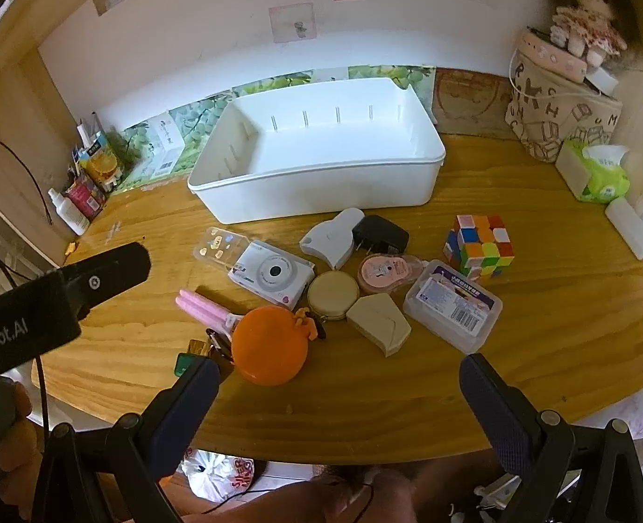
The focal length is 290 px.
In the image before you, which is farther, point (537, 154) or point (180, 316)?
point (537, 154)

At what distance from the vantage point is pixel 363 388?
0.254 meters

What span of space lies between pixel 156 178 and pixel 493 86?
69.7 cm

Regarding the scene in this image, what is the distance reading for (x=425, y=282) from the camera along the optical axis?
26.5cm

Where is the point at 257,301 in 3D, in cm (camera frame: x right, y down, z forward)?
(-7.4, 4.5, 32.2)

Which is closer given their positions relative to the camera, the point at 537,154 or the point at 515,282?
the point at 515,282

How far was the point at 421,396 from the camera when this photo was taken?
24.0cm

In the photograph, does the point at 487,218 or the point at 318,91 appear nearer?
the point at 487,218

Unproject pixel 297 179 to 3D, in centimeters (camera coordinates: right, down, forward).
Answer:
(-2.7, -9.2, 31.4)

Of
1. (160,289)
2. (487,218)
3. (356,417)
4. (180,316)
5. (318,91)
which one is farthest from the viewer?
(318,91)

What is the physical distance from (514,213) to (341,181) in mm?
246

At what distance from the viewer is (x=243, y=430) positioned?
9.69 inches

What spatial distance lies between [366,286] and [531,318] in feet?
0.639

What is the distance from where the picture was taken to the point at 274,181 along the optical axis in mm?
316

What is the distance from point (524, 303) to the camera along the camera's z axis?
0.875ft

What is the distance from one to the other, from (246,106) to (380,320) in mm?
434

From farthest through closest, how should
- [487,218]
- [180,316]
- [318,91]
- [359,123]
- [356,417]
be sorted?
[359,123] → [318,91] → [180,316] → [487,218] → [356,417]

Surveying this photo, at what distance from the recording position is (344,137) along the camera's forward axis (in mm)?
463

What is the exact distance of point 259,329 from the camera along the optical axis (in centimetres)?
25.5

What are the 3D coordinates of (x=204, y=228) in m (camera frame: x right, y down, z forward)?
(-0.173, -0.049, 0.400)

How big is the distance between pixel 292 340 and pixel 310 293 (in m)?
0.065

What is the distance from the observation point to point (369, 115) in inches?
18.55

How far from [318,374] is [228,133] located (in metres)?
0.397
